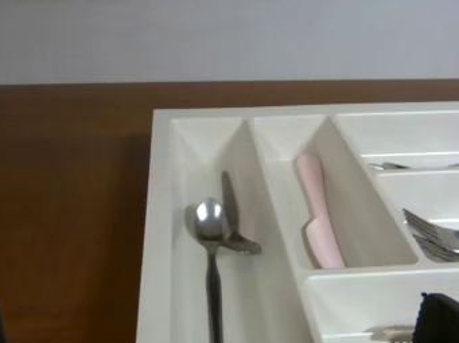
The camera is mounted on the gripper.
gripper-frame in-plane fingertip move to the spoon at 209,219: left: 0.2 cm, down: 11.4 cm
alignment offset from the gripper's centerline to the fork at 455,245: right: 18.8 cm, down: 13.1 cm
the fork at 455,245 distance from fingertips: 30.7 cm
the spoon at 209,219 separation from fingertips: 24.1 cm
